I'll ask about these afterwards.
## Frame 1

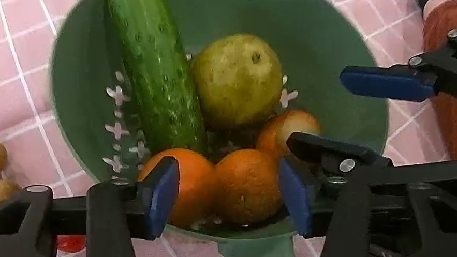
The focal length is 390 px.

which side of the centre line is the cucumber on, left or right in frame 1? left
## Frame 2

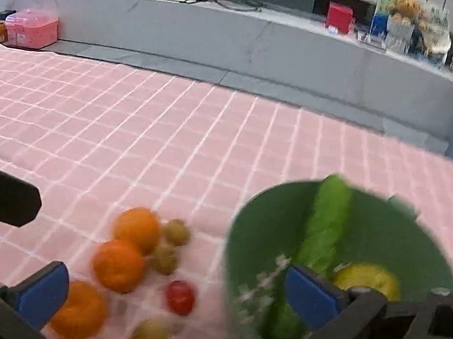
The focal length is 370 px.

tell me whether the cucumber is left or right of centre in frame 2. right
